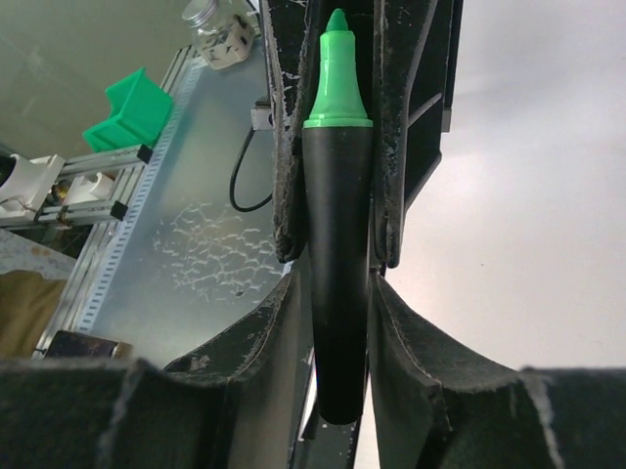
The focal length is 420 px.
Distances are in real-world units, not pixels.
Between the spot at pixel (129, 189) and the spot at pixel (379, 183), what's the distance? Round it.
79 centimetres
What is the Euclidean distance between the spot at pixel (203, 293) and the spot at pixel (12, 64)? Round it.
172 centimetres
From this vantage point, how far off is the spot at pixel (379, 183)? Round it.
10 centimetres
I want to know how far the spot at pixel (492, 191) is from the spot at pixel (66, 136). Round it.
211 centimetres
In terms of depth, which comes first from the camera: the spot at pixel (492, 191) or the spot at pixel (342, 289)?
the spot at pixel (342, 289)
Is the spot at pixel (66, 136) or is the spot at pixel (203, 293) the farther one from the camera?
the spot at pixel (66, 136)
